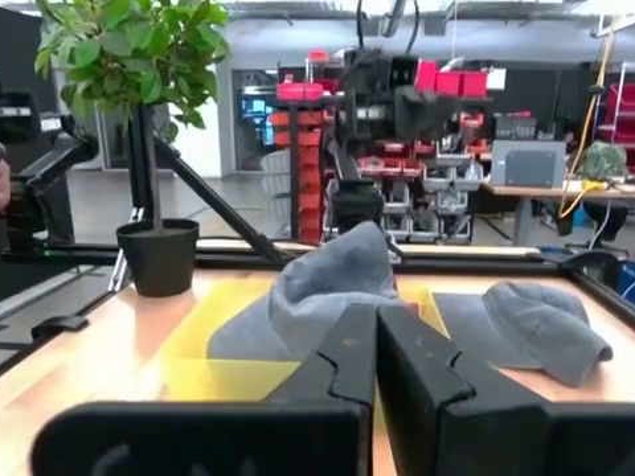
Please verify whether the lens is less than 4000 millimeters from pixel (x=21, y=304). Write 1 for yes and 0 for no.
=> 1
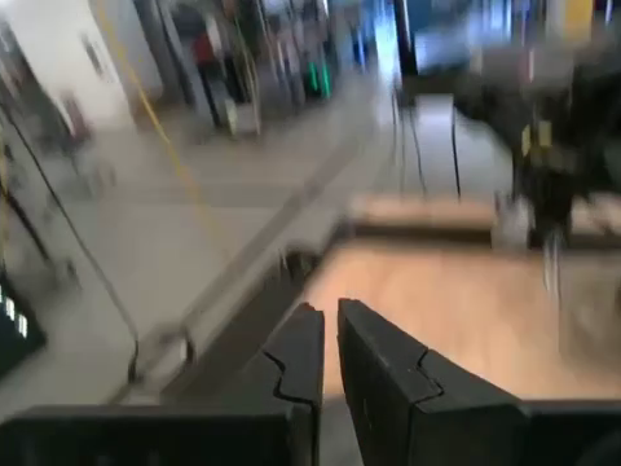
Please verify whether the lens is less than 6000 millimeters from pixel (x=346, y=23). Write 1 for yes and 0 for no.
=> 1
